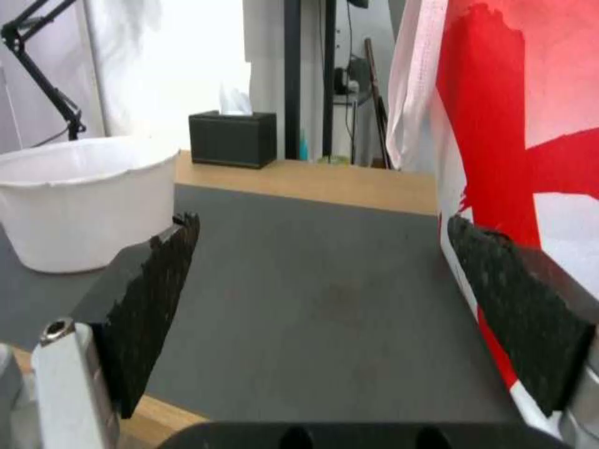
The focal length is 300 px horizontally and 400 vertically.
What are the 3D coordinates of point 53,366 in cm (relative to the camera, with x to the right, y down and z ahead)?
(-5.0, 2.2, 6.1)

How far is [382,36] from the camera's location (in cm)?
272.1

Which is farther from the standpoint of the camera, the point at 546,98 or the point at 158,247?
the point at 546,98

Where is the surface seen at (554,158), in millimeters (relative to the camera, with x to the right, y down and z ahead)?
(146, -28, 176)

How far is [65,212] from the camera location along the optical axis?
336 millimetres

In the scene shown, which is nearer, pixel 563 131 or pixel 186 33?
pixel 563 131

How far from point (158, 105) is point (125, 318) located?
101.4 cm

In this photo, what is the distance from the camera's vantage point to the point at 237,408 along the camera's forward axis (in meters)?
0.228

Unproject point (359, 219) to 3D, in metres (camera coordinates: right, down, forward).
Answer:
(0.094, -0.005, 0.506)

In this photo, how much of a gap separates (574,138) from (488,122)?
0.164 feet

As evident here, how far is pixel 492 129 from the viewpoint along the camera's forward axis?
20.7 centimetres

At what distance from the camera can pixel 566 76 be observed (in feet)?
0.547

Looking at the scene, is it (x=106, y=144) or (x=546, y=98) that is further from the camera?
(x=106, y=144)

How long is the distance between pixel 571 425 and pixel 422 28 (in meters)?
0.207

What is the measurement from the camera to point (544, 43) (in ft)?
0.567

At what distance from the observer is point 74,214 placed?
0.340 metres

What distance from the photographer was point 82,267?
368mm

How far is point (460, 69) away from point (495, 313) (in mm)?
173

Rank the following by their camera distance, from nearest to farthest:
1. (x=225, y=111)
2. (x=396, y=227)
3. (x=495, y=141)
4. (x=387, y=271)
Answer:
(x=495, y=141), (x=387, y=271), (x=396, y=227), (x=225, y=111)

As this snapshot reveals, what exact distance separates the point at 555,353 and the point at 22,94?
1474 mm

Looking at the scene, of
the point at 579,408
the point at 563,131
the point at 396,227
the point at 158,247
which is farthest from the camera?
the point at 396,227

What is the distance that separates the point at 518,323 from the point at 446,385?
17.7 centimetres

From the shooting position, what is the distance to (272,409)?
0.227 m
